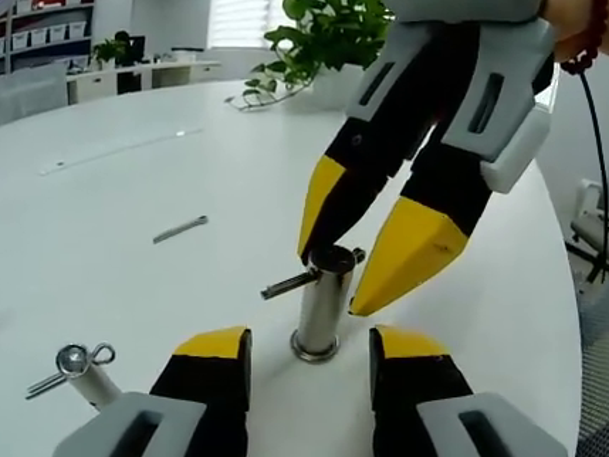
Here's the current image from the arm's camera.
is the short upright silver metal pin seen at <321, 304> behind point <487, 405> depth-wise yes
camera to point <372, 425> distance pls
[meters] about 0.118 m
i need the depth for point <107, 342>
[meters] about 0.133 m
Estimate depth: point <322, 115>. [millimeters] about 658 mm
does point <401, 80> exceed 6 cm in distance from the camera yes
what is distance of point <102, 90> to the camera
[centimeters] about 204.2 cm
